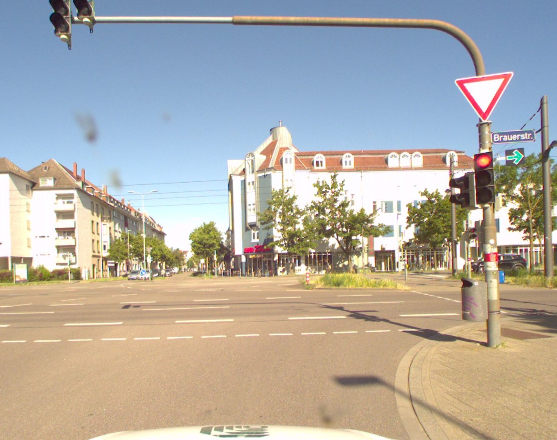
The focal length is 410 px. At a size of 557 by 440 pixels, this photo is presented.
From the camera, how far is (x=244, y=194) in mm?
57728

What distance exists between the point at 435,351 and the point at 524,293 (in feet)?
41.4

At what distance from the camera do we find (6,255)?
51.6 meters

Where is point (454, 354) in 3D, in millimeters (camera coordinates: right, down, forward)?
(2636, 2041, 6512)

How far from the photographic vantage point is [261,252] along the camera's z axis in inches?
2174

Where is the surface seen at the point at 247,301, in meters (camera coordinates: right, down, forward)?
(-1.25, 3.14, 15.98)

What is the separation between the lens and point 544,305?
13184mm

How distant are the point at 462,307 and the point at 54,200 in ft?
212

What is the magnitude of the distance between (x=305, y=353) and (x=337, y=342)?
110 cm

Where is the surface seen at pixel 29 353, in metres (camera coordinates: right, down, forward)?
(-4.49, 2.34, 6.75)

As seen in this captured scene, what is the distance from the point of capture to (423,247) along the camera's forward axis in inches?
2334

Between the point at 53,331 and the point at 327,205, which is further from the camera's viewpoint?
the point at 327,205

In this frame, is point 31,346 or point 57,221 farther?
point 57,221

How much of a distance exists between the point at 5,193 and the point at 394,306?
186ft

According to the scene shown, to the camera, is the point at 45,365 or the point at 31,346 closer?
the point at 45,365

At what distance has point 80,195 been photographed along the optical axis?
62.6 metres

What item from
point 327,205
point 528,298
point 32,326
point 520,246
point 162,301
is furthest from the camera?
point 520,246

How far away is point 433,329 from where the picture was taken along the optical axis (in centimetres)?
883

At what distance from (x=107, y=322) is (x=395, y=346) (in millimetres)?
7466

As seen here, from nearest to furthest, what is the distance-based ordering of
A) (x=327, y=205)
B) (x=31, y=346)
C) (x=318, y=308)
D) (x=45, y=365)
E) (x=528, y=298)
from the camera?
1. (x=45, y=365)
2. (x=31, y=346)
3. (x=318, y=308)
4. (x=528, y=298)
5. (x=327, y=205)

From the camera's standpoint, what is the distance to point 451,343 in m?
7.32

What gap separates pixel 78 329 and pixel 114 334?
4.76 ft

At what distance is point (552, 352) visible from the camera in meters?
6.51
